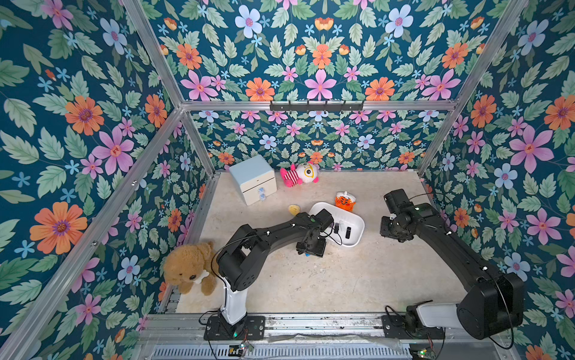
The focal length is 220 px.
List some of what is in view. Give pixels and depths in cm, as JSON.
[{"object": "white pink fish plush", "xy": [299, 173], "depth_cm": 112.6}, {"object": "orange tiger plush pouch", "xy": [346, 200], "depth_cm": 103.4}, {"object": "black hook rail", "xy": [290, 106], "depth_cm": 93.8}, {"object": "brown teddy bear", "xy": [186, 265], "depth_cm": 70.0}]
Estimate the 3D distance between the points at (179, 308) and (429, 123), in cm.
131.3
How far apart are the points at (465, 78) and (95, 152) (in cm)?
129.1
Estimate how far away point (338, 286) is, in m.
0.84
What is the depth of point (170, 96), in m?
0.91
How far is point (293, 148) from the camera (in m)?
1.16
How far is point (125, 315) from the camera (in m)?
0.69
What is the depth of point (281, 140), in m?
1.12
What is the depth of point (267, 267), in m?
0.90
